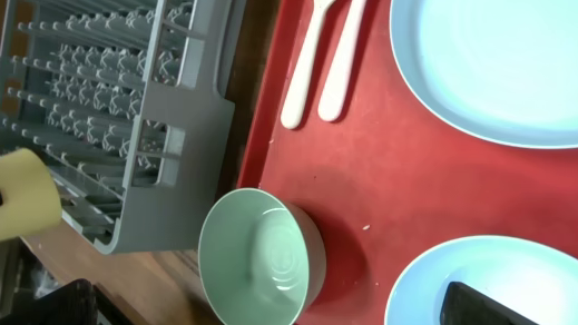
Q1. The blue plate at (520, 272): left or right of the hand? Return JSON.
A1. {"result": "right"}

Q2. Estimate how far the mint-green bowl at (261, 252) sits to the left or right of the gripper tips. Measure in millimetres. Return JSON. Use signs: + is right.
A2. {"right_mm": -8}

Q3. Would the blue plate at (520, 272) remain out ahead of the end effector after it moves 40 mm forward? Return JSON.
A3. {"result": true}

